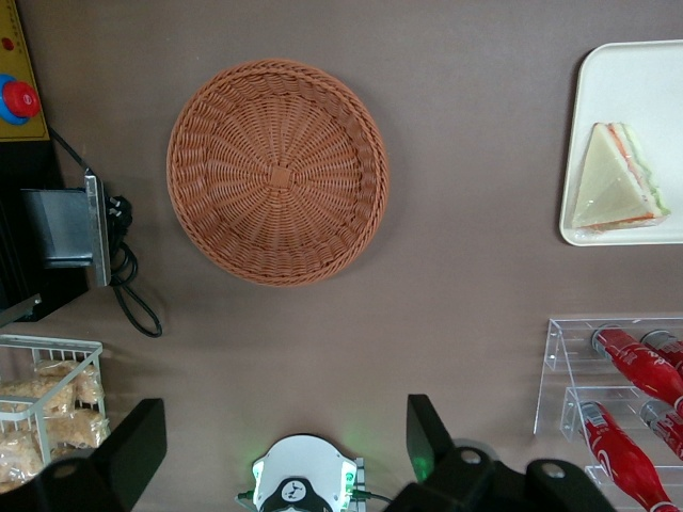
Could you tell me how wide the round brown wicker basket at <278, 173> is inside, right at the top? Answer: About 0.274 m.
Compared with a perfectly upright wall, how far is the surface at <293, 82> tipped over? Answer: About 30°.
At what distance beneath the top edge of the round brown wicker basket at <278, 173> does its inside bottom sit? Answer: About 0.047 m.
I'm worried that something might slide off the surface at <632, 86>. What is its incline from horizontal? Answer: About 0°.
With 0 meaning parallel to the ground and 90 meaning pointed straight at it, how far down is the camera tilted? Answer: About 72°.
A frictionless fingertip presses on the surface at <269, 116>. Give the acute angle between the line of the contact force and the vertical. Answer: About 1°.
